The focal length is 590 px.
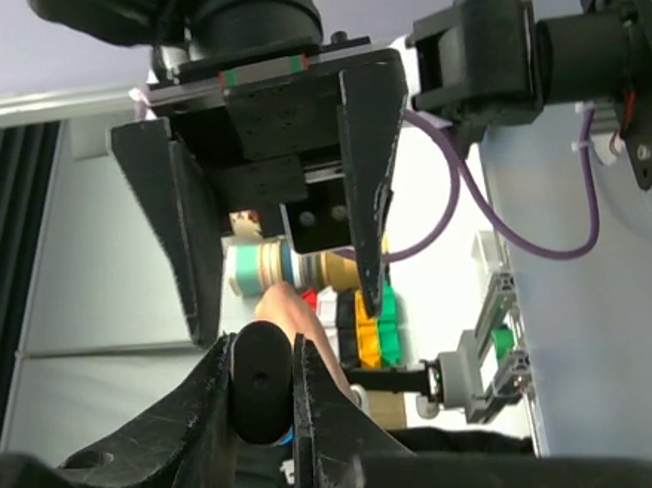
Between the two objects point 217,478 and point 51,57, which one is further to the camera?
point 51,57

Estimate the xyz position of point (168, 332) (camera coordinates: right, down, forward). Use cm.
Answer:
(-81.7, 46.2, 295.6)

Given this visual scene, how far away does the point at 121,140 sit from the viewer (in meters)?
0.190

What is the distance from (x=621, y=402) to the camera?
0.518 meters

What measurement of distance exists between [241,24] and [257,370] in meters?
0.160

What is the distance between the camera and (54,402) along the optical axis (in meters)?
2.843

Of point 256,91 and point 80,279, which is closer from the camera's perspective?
point 256,91

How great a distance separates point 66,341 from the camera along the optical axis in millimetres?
2981

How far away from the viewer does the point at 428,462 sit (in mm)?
33

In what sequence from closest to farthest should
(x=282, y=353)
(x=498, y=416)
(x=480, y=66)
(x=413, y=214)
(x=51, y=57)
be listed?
(x=282, y=353) < (x=480, y=66) < (x=51, y=57) < (x=498, y=416) < (x=413, y=214)

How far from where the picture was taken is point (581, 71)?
42.0 cm

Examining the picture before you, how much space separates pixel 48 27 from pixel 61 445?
2.565m

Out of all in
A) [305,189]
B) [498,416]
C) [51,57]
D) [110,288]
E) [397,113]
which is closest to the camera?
[397,113]

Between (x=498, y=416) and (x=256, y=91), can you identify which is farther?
(x=498, y=416)

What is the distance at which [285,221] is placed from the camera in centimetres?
32.2

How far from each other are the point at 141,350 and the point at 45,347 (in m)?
0.537

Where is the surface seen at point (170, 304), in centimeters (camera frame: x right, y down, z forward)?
(-82.6, 32.2, 302.7)

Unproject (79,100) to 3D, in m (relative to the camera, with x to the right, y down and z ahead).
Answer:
(-0.352, -0.205, 0.818)

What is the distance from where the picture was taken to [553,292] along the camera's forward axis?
69.9 centimetres

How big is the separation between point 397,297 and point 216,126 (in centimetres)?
229.2

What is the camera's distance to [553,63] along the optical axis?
0.418 m

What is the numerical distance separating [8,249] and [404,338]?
2.103 meters

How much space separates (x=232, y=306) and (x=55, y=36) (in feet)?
8.125
